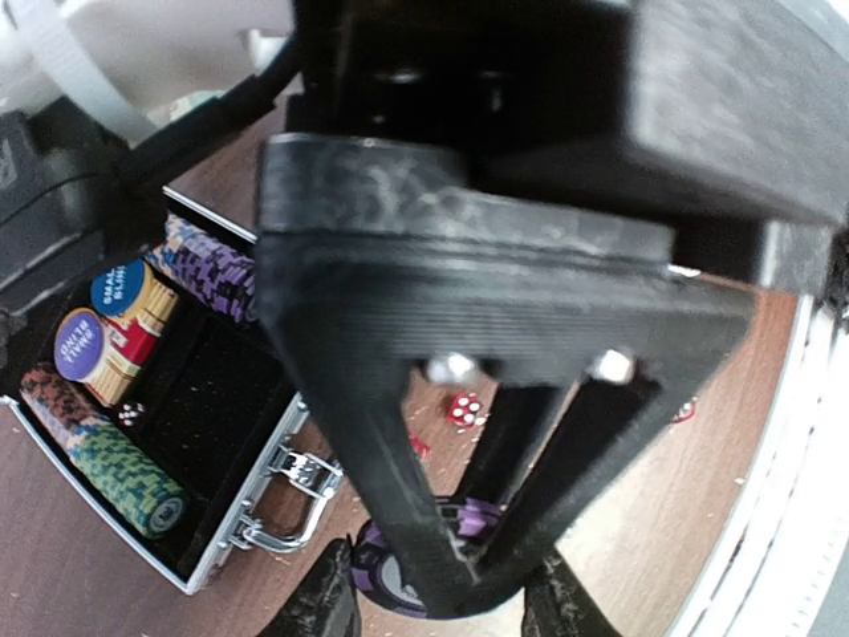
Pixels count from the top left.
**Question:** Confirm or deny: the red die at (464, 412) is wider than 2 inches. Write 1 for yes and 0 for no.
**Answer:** 0

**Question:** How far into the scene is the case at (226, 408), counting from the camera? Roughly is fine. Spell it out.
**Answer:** Ten inches.

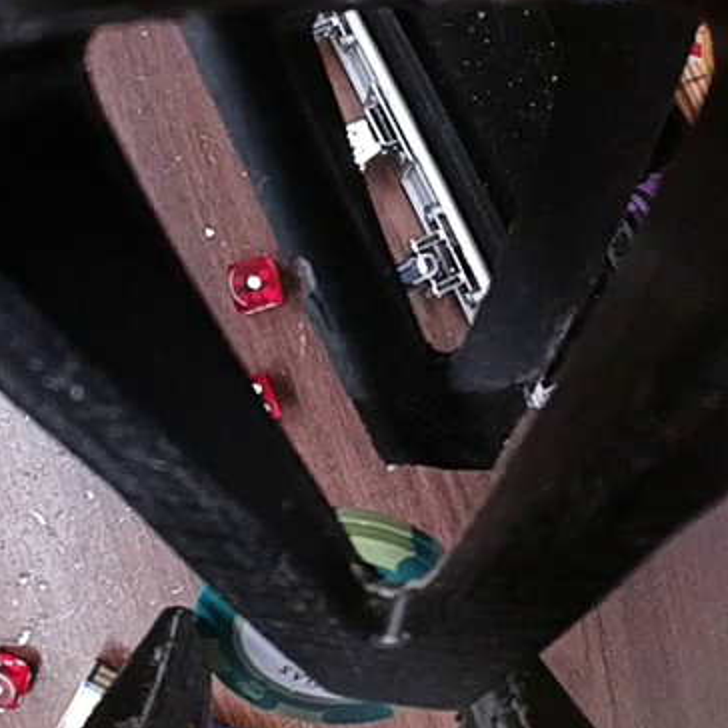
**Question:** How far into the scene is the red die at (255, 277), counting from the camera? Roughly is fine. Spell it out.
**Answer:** Nine inches.

